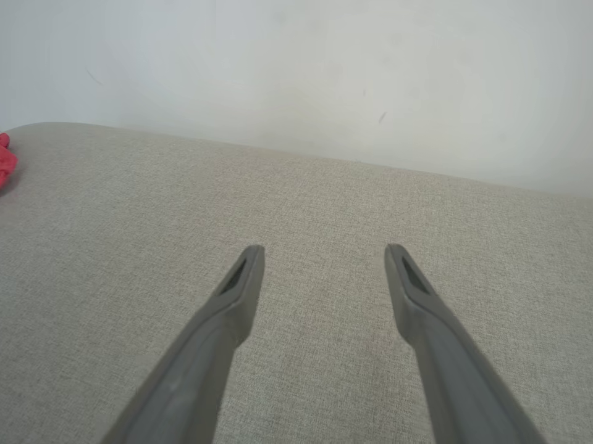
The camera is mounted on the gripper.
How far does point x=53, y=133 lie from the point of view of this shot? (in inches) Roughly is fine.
18
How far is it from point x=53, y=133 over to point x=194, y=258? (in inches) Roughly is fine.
15
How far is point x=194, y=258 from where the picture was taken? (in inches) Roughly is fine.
10
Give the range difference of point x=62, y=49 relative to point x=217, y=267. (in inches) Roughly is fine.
13
